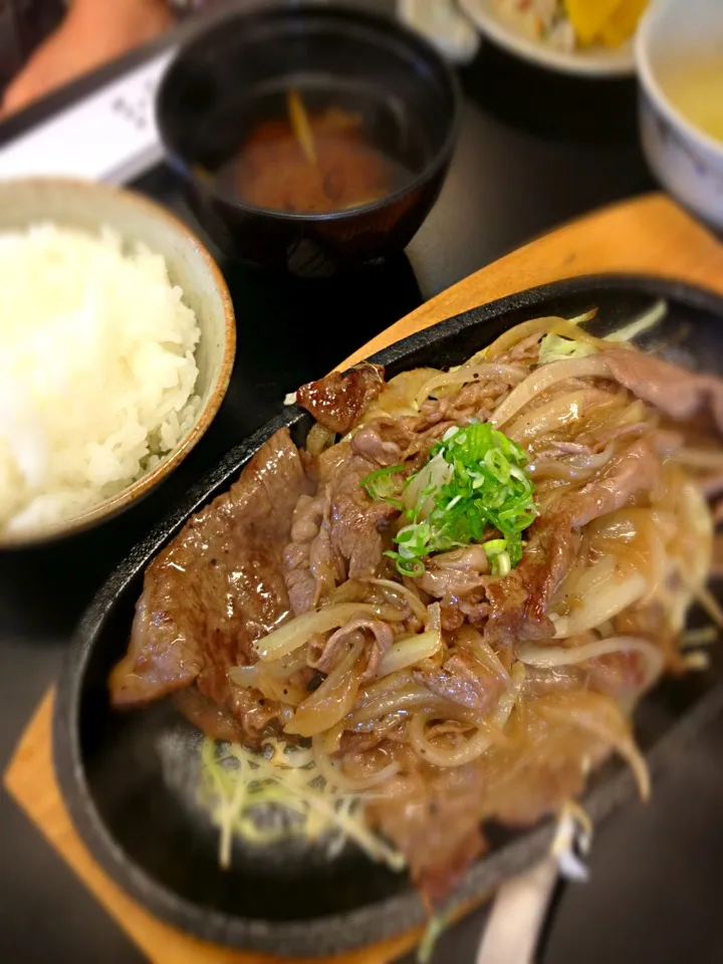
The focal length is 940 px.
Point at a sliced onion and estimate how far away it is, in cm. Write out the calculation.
Location: (594, 652)
Endpoints: (517, 652), (664, 657)
Apparent size = √((664 − 517)² + (657 − 652)²) = 147 px
Real size ≈ 4.6 cm
Distance from the camera = focal length × real size ÷ apparent size = 940 × 4.6 ÷ 147 = 29.4 cm
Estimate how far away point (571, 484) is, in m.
0.31
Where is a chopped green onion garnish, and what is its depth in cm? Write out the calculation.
Location: (462, 498)
Endpoints: (388, 552), (528, 474)
Apparent size = √((528 − 388)² + (552 − 474)²) = 160 px
Real size ≈ 4.9 cm
Distance from the camera = focal length × real size ÷ apparent size = 940 × 4.9 ÷ 160 = 28.8 cm
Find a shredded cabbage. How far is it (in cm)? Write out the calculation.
Location: (281, 801)
Endpoints: (201, 769), (404, 862)
Apparent size = √((404 − 201)² + (862 − 769)²) = 223 px
Real size ≈ 6.3 cm
Distance from the camera = focal length × real size ÷ apparent size = 940 × 6.3 ÷ 223 = 26.6 cm
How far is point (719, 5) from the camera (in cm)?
38.7
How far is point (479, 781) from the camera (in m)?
0.27
